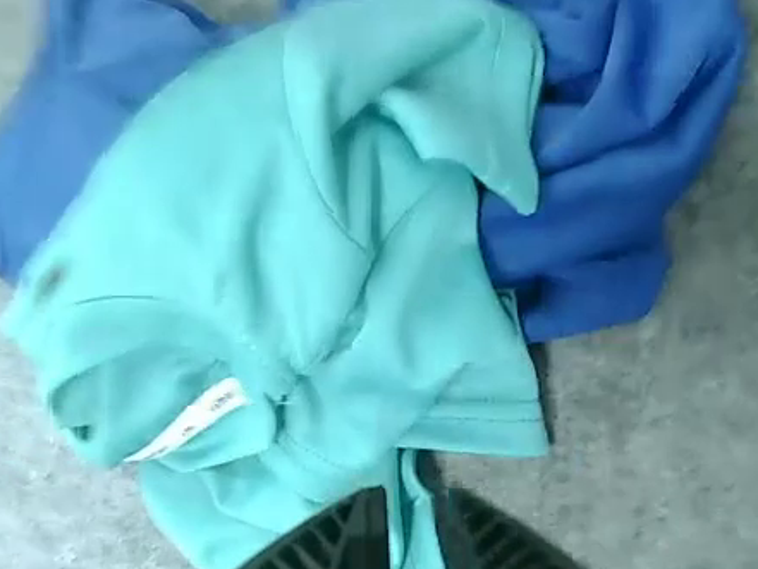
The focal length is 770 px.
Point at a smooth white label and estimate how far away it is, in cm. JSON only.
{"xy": [226, 396], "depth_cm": 22.4}
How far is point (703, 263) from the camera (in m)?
0.248
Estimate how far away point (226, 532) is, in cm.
25.4
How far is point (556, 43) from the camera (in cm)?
22.8
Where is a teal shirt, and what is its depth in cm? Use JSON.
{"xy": [268, 241], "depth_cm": 19.7}
